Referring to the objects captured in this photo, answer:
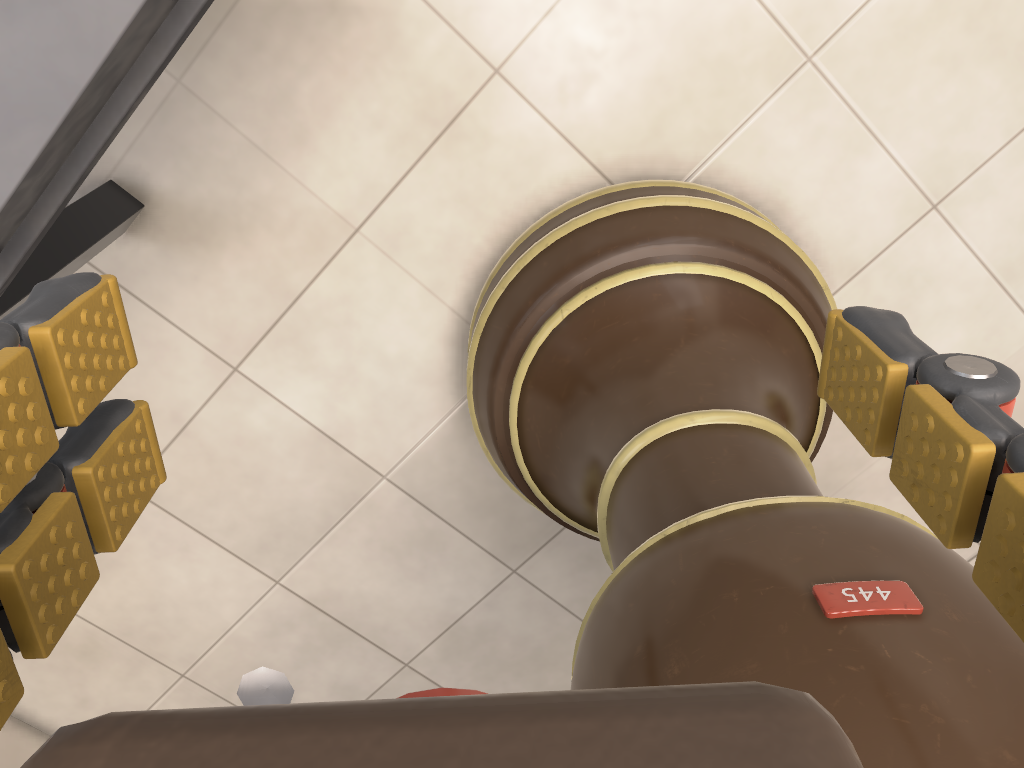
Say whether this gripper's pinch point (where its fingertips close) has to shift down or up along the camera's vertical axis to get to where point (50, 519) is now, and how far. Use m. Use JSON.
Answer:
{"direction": "down", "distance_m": 0.025}

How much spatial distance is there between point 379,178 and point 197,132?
0.830ft

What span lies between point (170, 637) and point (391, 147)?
1.00 metres

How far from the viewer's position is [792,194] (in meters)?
1.25

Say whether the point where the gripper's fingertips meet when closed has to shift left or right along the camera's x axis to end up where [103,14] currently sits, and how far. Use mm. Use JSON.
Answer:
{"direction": "left", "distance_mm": 202}

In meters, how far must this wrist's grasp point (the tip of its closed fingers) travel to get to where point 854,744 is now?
0.39

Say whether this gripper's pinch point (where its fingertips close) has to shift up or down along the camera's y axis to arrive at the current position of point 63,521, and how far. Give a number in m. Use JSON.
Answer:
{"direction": "down", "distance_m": 0.026}

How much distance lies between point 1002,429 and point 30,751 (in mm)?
1934

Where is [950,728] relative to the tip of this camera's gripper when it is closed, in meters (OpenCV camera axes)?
(0.236, 0.185, 0.282)

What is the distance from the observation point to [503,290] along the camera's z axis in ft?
3.83

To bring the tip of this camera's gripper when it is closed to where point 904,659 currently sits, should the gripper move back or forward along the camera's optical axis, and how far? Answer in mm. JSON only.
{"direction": "forward", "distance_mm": 323}

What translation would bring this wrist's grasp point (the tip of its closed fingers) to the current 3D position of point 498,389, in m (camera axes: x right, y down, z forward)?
(-0.013, 0.011, 0.981)

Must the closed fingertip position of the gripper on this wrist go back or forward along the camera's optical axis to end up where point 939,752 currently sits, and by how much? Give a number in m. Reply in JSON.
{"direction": "forward", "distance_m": 0.271}

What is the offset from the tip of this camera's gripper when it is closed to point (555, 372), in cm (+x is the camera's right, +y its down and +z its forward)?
(6.1, -1.1, 92.8)

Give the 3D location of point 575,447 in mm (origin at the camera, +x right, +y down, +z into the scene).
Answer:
(79, 79, 1075)

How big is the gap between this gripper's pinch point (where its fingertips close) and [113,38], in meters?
0.38

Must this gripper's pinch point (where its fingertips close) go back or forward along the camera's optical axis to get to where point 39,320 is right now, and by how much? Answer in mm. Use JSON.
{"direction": "back", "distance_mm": 33}

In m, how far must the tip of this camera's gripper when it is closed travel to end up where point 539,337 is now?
0.93

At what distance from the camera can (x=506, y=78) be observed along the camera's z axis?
1160mm

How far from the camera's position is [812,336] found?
1109 mm
